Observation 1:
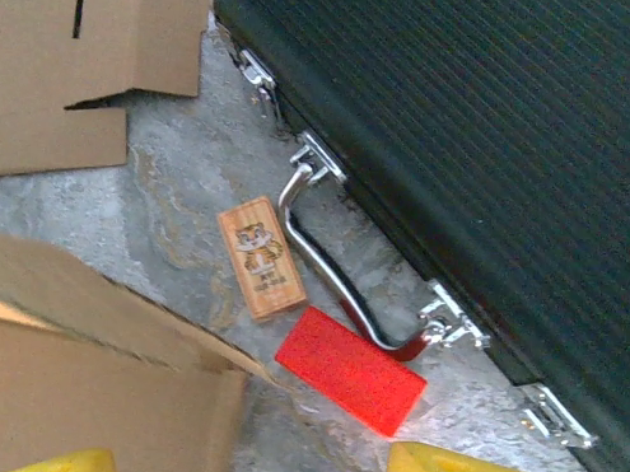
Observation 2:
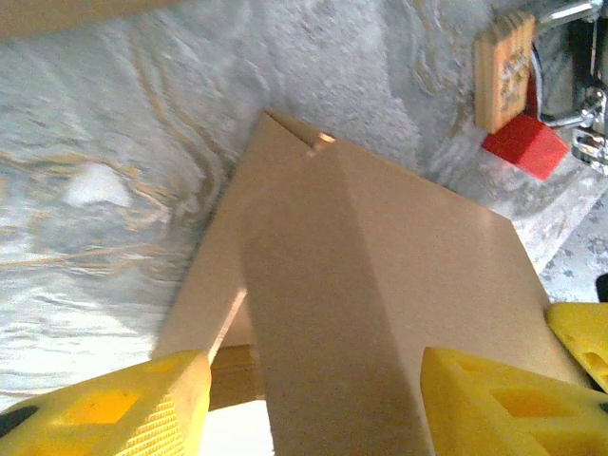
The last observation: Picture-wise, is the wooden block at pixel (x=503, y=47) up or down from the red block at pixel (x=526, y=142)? Up
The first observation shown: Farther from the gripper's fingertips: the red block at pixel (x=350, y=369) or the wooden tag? The wooden tag
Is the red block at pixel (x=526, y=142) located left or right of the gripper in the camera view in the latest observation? Right
